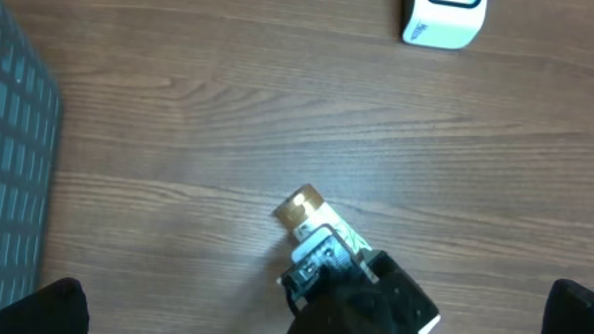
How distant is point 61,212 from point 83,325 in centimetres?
43.1

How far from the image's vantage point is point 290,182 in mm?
509

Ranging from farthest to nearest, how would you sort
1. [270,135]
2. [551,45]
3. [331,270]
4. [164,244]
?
[551,45] > [270,135] > [164,244] > [331,270]

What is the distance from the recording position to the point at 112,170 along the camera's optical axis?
491mm

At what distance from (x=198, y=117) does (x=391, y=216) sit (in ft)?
0.834

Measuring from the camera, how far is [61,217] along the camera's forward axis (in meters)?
0.476

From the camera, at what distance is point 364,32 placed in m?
0.555

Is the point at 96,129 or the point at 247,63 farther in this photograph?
the point at 247,63

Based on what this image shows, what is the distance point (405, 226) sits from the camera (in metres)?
0.514

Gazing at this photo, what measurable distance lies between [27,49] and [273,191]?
27.6 cm

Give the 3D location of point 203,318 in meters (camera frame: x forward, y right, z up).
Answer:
(0.473, -0.099, -0.161)

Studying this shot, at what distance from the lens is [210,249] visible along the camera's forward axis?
0.486 m

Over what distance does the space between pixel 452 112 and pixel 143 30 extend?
0.396 m

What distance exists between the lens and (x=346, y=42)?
55.0 cm

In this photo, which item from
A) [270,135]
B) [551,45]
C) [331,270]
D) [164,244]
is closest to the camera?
[331,270]

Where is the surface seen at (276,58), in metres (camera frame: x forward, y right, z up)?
(0.536, -0.025, 0.134)

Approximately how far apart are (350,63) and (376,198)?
0.171 metres

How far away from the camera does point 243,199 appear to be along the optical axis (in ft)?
1.640

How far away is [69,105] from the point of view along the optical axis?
0.499 metres

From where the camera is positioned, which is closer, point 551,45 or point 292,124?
point 292,124

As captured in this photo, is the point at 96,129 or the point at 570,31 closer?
the point at 96,129

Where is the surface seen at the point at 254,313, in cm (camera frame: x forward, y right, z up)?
(48.0, -4.5, -15.7)

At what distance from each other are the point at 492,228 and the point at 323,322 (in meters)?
0.338
